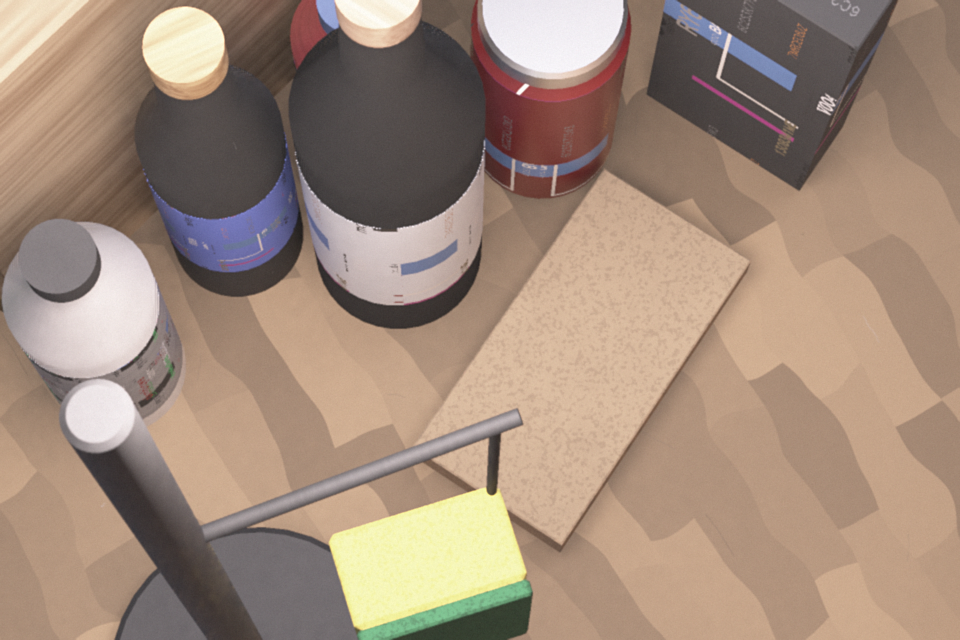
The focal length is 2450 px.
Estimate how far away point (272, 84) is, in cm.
112.8
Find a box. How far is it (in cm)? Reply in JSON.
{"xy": [586, 354], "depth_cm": 109.0}
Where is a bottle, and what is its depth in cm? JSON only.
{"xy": [216, 159], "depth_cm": 96.3}
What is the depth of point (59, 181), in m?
1.005
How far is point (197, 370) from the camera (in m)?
1.107
